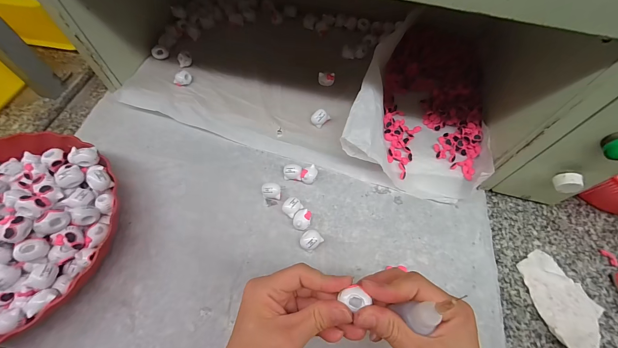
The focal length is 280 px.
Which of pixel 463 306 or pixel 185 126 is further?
pixel 185 126

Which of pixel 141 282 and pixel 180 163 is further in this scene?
pixel 180 163

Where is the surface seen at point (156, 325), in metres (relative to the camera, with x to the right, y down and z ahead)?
(-0.164, 0.163, 0.298)

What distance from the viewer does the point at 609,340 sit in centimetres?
30.9

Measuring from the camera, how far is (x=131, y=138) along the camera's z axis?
1.360 feet

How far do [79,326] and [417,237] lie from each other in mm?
401

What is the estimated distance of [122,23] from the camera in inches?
16.02

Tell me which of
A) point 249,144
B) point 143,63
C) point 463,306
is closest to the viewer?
point 463,306

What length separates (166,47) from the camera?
0.473 m

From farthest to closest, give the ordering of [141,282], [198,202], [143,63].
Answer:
1. [143,63]
2. [198,202]
3. [141,282]

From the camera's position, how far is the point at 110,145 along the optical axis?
1.344 ft

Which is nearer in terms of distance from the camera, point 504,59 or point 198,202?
point 198,202

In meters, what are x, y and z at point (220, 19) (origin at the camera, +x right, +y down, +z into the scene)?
(-0.166, -0.291, 0.520)

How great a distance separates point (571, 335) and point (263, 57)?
0.562 metres

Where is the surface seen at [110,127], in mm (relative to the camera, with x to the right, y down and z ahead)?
(-303, -70, 420)

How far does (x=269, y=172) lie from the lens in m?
0.398

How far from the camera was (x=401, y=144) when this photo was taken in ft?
1.307

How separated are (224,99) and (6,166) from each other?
0.956 ft

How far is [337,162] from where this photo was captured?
0.409 meters

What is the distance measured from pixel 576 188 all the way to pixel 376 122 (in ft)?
0.767

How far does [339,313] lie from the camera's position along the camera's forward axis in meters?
0.201

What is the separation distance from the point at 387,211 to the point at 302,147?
0.153 m

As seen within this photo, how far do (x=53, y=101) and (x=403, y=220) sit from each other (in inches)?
22.38
